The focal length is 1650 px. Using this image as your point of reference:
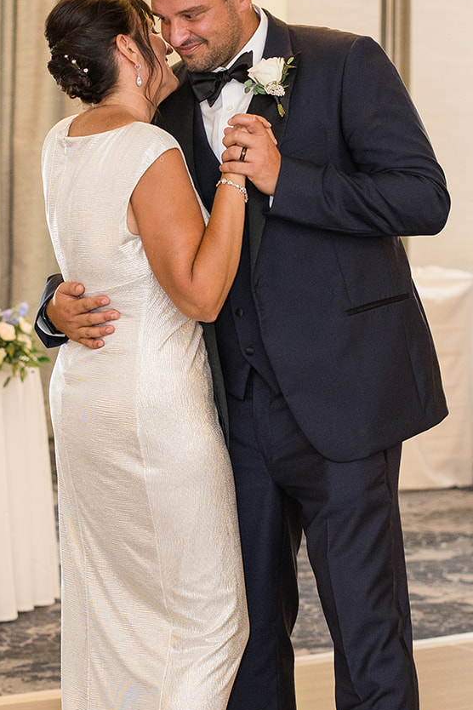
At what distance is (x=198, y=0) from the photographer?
102 inches

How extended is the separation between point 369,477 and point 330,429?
0.34ft

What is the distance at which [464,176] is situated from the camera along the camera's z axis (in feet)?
27.9

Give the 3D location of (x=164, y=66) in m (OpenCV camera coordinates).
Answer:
(-0.12, -0.47, 2.72)

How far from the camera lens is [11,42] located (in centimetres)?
880

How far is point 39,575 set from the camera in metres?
5.23

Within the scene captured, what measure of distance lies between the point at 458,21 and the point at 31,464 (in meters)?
4.21

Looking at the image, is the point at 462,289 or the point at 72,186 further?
the point at 462,289

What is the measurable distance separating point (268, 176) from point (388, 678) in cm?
82

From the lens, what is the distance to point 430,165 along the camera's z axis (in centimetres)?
262

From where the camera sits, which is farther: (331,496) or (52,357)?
(52,357)

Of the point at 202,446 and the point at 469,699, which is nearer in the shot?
the point at 202,446

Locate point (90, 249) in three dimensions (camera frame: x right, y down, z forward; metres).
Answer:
(-0.23, -0.17, 2.62)

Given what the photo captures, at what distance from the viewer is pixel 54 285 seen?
9.27ft

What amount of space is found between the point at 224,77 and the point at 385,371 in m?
0.55

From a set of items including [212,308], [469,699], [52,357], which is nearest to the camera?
[212,308]

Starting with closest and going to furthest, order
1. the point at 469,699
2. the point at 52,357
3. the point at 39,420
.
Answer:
the point at 469,699 < the point at 39,420 < the point at 52,357

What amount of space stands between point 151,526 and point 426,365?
20.7 inches

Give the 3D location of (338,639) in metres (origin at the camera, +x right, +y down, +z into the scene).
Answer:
(0.17, 0.46, 2.67)

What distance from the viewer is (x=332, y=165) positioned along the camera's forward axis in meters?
2.63

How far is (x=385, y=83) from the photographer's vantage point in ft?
8.71

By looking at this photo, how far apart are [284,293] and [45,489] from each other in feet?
8.64

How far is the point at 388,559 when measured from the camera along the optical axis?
8.69ft
